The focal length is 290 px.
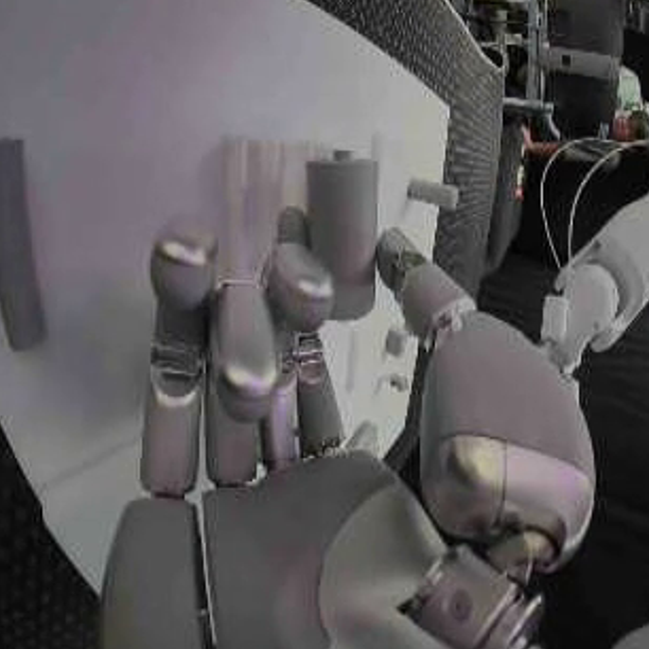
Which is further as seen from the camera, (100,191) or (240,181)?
(240,181)

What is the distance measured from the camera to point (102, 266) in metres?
0.088

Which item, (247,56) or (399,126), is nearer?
(247,56)

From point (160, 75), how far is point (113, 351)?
88mm

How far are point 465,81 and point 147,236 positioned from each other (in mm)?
407

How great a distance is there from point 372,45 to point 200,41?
0.127 m

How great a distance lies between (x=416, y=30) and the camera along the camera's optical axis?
0.629 ft

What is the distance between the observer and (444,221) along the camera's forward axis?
0.340m

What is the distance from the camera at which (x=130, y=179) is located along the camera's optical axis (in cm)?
8.7

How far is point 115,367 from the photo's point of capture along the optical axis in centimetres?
10.1

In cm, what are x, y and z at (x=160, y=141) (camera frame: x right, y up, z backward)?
(-6.4, 5.4, -9.0)

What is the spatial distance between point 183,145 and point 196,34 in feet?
0.123

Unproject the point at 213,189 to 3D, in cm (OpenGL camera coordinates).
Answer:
(-4.9, 4.6, -11.3)

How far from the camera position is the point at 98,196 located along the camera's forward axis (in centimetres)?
8.0

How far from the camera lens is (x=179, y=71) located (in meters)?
0.086

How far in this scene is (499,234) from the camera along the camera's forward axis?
4.059ft

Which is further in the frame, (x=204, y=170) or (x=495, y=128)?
(x=495, y=128)

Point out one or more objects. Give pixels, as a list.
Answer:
- grey cylinder [344,230]
